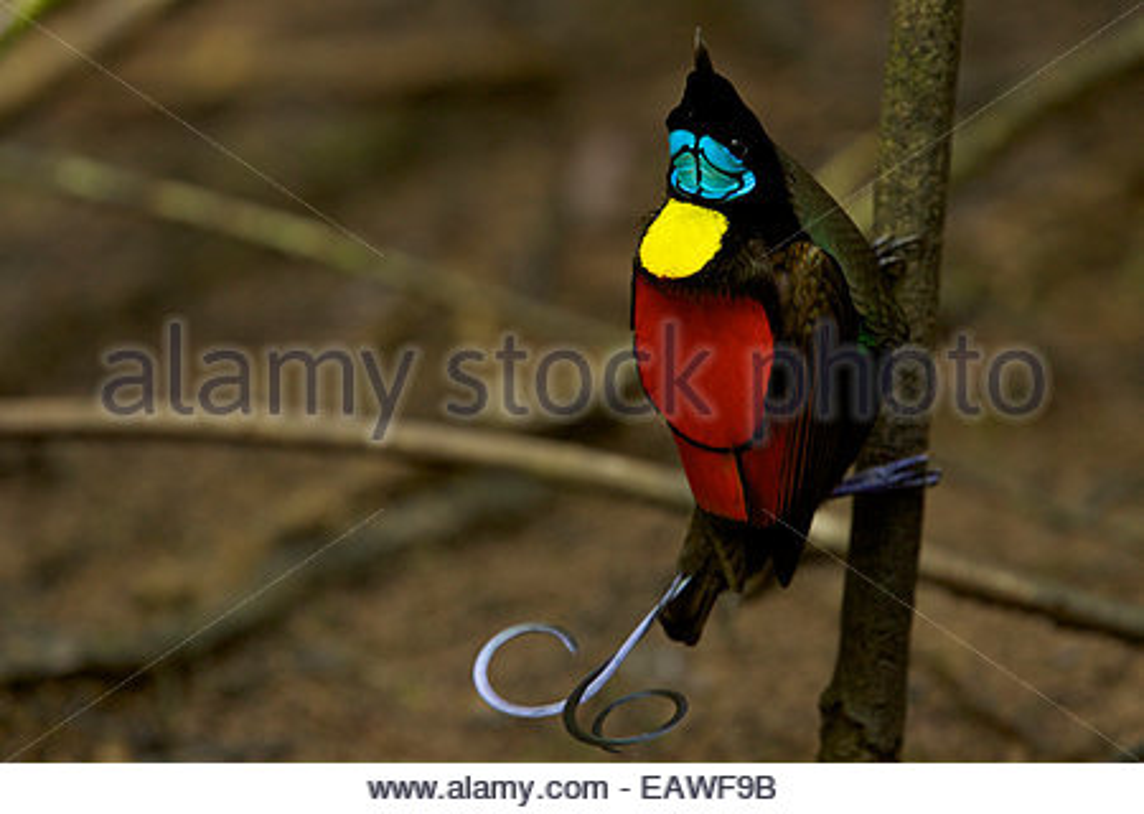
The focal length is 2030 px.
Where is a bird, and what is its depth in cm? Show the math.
Pixel: (733, 337)
Edges: (697, 31), (697, 637)
Apparent span = 637 − 31 = 606 px
Actual span ≈ 15.0 cm
Depth = focal length × actual span ÷ apparent span = 2030 × 15.0 ÷ 606 = 50.2 cm
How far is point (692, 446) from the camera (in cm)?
51.1
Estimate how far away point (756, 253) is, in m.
0.497
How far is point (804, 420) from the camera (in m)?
0.510
